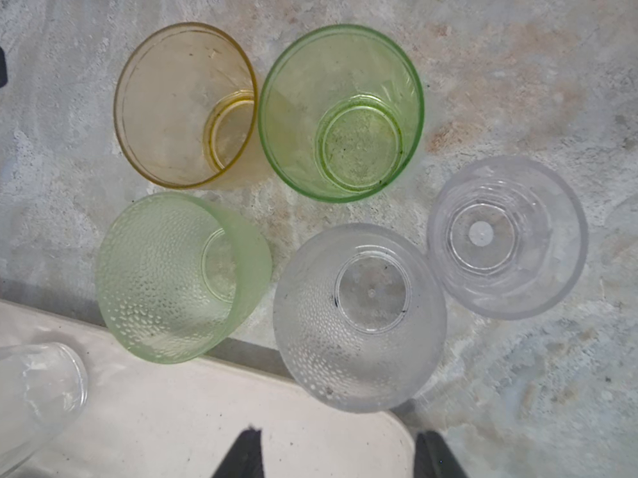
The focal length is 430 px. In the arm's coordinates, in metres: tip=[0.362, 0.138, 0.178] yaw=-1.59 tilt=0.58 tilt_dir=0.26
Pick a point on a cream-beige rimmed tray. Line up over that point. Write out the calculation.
Cream-beige rimmed tray: pixel (130, 464)
Spot straight below the gripper: (384, 325)
Offset right in the picture: about -0.165 m
Offset up in the picture: about -0.086 m
Picture right, in the arm's axes = (cos(yaw), sin(yaw)) = (cos(-1.59), sin(-1.59)) = (-0.019, -1.000)
Picture up, in the arm's axes = (-sin(yaw), cos(yaw)) = (1.000, -0.019)
Move = offset right * picture right + offset up * picture up = -0.165 * (-0.019, -1.000) + (-0.086) * (1.000, -0.019) = (-0.083, 0.167) m
Target = tip + move = (0.362, 0.138) + (-0.083, 0.167) = (0.279, 0.305) m
Length of the move = sqrt((-0.083)^2 + 0.167^2) = 0.186 m
Already lined up (within 0.02 m)? 0.186 >= 0.02, so no
